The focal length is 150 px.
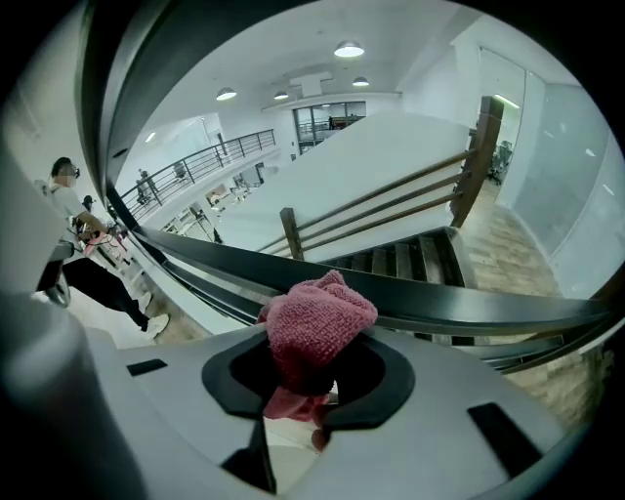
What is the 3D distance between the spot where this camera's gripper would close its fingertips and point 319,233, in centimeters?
205.6

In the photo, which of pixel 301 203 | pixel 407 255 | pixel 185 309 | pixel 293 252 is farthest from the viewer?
pixel 293 252

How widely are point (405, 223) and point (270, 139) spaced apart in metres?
8.158

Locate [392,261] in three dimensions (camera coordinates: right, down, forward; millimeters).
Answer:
(988, 162, 1624)

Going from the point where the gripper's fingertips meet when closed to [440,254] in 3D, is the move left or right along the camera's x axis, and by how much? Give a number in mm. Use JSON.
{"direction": "right", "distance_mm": 1339}

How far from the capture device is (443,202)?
3.818 feet

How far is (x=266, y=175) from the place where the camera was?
840.1cm

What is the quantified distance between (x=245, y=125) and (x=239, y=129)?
402mm

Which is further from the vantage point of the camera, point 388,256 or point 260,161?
point 260,161

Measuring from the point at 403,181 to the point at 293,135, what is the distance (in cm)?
767.5

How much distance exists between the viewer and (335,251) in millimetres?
2262

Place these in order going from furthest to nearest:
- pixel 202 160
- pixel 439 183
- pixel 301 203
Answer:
pixel 202 160 → pixel 301 203 → pixel 439 183

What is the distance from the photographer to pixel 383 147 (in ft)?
3.704

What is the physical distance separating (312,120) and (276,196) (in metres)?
6.906

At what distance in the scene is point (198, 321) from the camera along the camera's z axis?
819mm

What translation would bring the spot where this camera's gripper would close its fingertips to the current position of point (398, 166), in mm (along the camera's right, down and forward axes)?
(859, -824, 1068)

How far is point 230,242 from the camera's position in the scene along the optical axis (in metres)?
3.444

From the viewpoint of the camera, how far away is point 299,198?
187.8cm

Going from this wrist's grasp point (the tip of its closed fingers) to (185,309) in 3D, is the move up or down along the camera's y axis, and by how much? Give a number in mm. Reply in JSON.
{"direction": "down", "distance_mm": 420}

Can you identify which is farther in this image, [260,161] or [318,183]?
[260,161]

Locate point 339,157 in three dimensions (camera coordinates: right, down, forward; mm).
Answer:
(308, -916, 1355)

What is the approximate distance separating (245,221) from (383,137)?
248.1 cm

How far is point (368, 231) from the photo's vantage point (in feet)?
5.879

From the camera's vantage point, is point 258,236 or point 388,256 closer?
point 388,256

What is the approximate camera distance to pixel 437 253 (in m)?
1.238

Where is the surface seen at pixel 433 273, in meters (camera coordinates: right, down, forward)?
(1.125, 0.239, 1.103)

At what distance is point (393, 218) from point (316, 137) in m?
7.393
